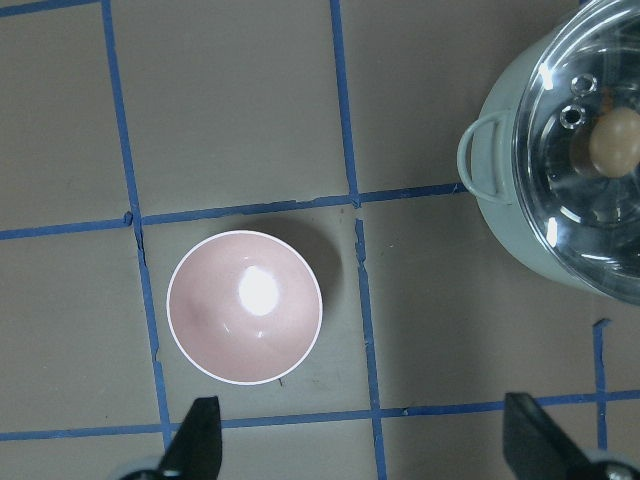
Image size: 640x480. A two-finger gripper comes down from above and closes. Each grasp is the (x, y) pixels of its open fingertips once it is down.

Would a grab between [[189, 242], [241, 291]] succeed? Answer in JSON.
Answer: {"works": true}

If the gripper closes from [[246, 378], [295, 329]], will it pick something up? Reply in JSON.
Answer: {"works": false, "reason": "slips"}

